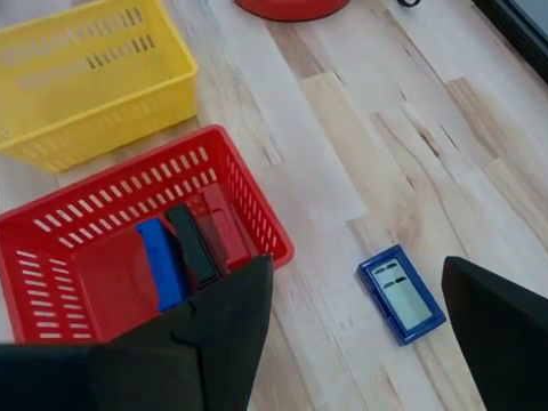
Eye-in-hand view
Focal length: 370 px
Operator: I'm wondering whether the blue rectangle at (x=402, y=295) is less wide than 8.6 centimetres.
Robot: Yep
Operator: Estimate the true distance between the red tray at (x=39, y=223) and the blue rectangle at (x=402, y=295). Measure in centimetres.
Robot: approx 24.5 centimetres
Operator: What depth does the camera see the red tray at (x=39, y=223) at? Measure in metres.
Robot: Looks like 0.237 metres.
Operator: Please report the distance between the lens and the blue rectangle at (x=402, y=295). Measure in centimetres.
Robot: 26.0 centimetres from the camera.
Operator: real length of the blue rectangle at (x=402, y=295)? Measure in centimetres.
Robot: It's 6.1 centimetres long.
